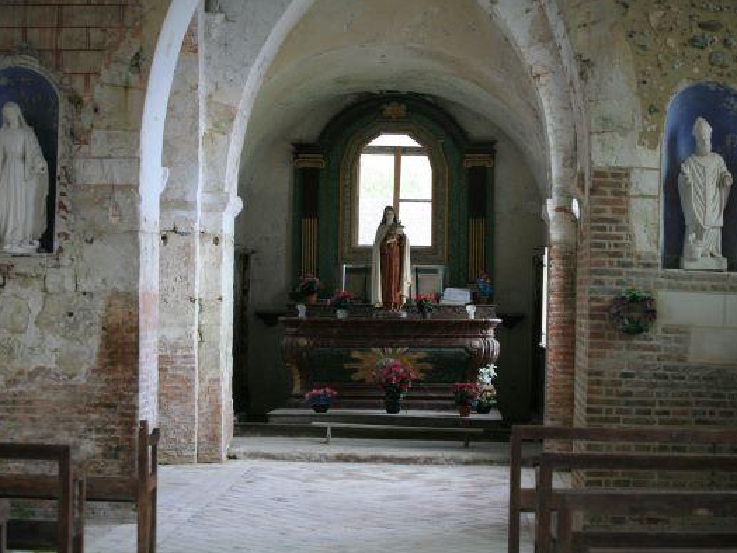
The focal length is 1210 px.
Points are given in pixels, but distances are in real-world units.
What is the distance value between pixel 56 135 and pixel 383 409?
8391 millimetres

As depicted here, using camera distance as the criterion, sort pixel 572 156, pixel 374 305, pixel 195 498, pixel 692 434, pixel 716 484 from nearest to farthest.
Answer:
pixel 692 434 < pixel 716 484 < pixel 195 498 < pixel 572 156 < pixel 374 305

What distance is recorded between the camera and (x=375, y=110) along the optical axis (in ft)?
66.1

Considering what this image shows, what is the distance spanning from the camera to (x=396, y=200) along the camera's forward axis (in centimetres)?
2036

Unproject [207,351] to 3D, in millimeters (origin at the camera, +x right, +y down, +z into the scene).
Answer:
(-1792, 833, 13407)

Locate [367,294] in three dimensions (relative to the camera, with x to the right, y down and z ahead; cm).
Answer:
(-2, 29, 1991)

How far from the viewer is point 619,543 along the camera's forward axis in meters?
5.84

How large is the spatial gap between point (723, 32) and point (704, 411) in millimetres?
2912

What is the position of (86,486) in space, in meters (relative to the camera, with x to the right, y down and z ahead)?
(-1.66, 1.23, 7.10)

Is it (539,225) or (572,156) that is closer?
(572,156)

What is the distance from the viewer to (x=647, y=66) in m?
9.29

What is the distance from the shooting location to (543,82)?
13.0 metres

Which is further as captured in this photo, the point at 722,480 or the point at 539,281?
the point at 539,281

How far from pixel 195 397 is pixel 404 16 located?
5.43m

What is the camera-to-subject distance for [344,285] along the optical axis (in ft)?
65.5

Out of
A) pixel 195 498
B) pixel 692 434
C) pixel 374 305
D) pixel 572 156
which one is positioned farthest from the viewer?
pixel 374 305

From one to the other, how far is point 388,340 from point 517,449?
943cm

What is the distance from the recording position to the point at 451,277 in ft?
65.8

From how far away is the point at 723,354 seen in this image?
9300mm

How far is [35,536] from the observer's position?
22.8 ft

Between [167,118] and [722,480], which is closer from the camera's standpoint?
[722,480]

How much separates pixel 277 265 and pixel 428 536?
1131 cm

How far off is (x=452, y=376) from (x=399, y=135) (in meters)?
4.91
